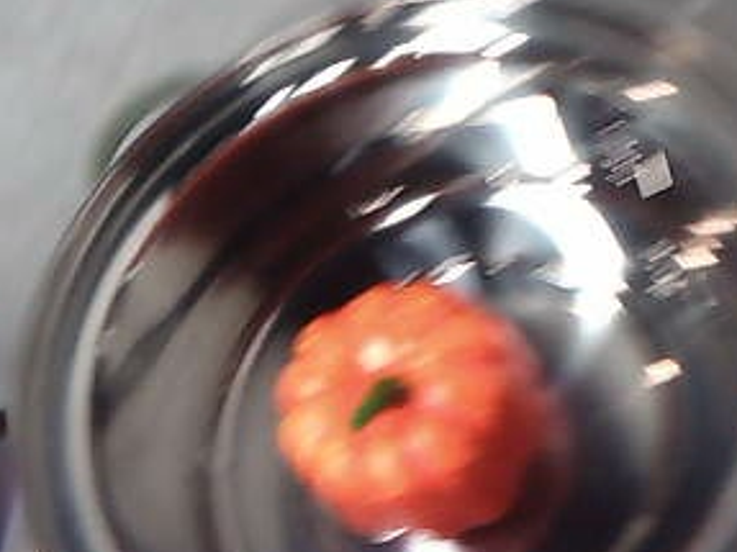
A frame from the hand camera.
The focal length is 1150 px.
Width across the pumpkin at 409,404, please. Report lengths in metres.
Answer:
About 0.078 m across.
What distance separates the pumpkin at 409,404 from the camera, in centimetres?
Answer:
Its depth is about 33.3 cm.
